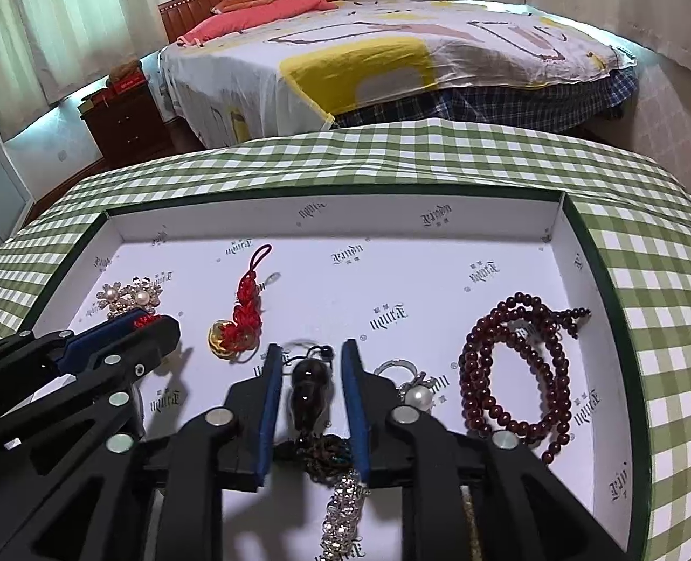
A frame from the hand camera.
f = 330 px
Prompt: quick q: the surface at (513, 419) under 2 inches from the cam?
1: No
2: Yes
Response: 1: No

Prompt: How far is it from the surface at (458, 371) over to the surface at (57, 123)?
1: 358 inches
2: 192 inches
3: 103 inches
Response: 3: 103 inches

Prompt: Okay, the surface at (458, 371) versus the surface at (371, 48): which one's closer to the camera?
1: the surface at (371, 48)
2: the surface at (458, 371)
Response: 2: the surface at (458, 371)

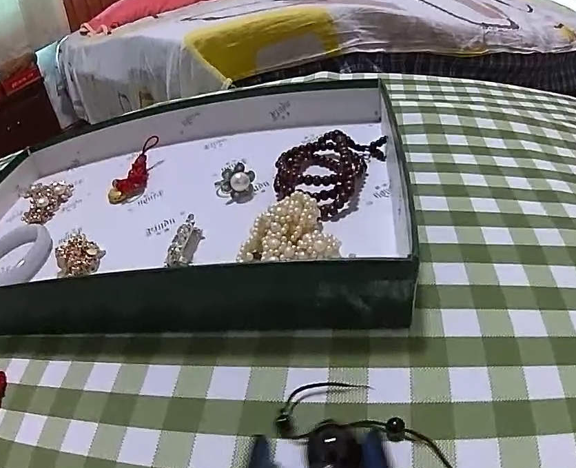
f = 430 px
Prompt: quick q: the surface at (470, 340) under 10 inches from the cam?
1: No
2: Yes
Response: 2: Yes

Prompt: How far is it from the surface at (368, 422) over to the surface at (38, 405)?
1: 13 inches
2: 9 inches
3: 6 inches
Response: 3: 6 inches

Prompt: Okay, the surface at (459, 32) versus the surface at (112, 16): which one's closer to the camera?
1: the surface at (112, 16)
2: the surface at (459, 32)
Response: 2: the surface at (459, 32)

